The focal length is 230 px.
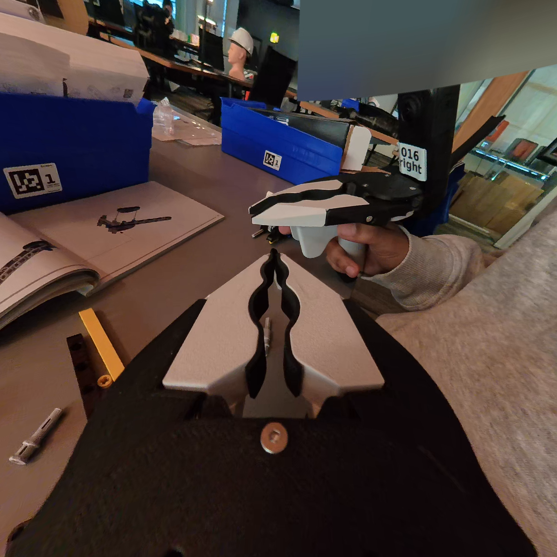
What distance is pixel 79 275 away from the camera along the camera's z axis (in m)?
0.178

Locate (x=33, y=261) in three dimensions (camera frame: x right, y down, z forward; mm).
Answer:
(-169, -12, 161)

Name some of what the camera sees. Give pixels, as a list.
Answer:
- small grey pin [267, 333]

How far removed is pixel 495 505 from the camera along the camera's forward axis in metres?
0.044

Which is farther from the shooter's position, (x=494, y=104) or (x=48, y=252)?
(x=494, y=104)

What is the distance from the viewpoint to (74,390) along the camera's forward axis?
14.1 cm

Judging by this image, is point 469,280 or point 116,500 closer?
point 116,500

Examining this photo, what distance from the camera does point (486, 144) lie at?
4.076m

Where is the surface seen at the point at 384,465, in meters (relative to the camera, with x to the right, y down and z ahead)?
(0.021, 0.037, 0.046)

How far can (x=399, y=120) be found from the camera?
0.207 metres

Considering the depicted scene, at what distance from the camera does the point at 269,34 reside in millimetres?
4777

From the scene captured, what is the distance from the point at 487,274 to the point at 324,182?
0.565 ft

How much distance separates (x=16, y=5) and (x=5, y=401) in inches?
16.89

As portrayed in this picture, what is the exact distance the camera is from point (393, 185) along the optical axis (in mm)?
223

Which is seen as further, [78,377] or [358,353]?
[78,377]

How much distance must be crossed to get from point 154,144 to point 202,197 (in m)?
0.217

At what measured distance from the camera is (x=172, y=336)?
79mm

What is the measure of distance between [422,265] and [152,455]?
0.906ft
